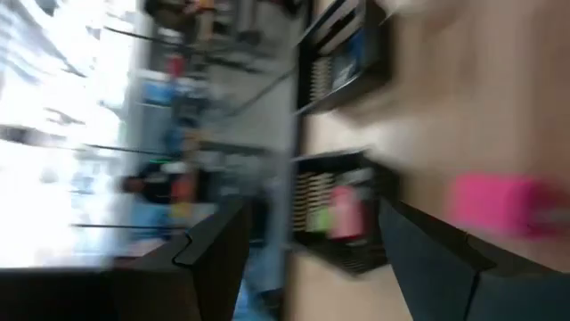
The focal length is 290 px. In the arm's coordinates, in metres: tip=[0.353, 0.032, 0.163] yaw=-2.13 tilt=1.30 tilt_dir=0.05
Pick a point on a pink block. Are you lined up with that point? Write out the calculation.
Pink block: at (499, 204)
Spot straight below the gripper: (540, 256)
Error right in the picture ≈ 0.007 m, after correcting for the viewing angle (in raw pixels, the point is left of the landing spot)
Error up in the picture ≈ 0.022 m
Picture right, in the arm's axes = (cos(yaw), sin(yaw)) = (cos(-2.13), sin(-2.13)) = (-0.531, -0.848)
Picture up, in the arm's axes = (-sin(yaw), cos(yaw)) = (0.848, -0.531)
Move = error right × picture right + error up × picture up = 0.007 × (-0.531, -0.848) + 0.022 × (0.848, -0.531) = (0.015, -0.018) m
Goal = tip + move = (0.353, 0.032) + (0.015, -0.018) = (0.368, 0.014) m
Distance to move = √(0.015² + (-0.018)²) = 0.023 m
Lined up (within 0.02 m)? 0.023 ≥ 0.02, so no
